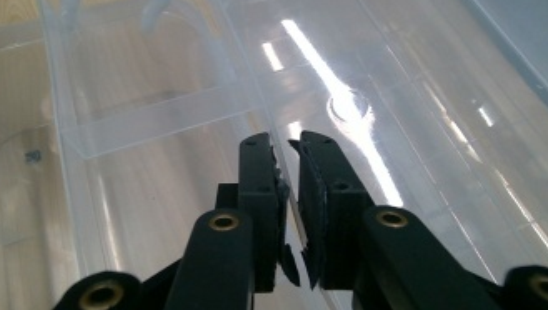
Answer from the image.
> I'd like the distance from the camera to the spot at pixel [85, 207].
274 millimetres
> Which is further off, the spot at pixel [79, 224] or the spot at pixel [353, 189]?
The spot at pixel [79, 224]
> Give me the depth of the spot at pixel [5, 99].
304 millimetres
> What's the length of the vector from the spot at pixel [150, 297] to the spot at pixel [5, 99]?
334 millimetres
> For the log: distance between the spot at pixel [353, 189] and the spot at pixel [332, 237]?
11 millimetres
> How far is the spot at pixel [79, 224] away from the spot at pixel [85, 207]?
13 millimetres
